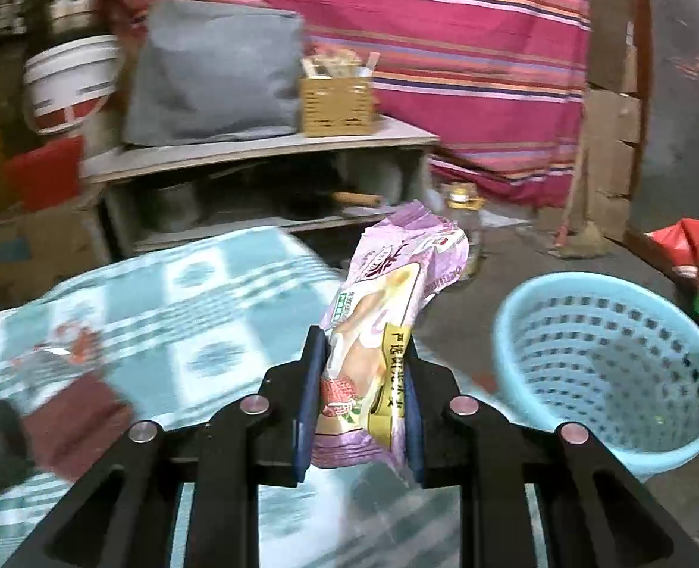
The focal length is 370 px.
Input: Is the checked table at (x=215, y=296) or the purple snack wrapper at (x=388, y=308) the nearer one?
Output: the purple snack wrapper
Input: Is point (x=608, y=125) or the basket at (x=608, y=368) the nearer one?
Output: the basket at (x=608, y=368)
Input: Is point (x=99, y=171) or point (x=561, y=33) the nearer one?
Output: point (x=99, y=171)
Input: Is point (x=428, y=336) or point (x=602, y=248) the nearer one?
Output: point (x=428, y=336)
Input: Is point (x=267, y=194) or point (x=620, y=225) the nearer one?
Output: point (x=267, y=194)
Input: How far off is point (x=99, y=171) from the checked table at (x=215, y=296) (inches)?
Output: approximately 23.7 inches
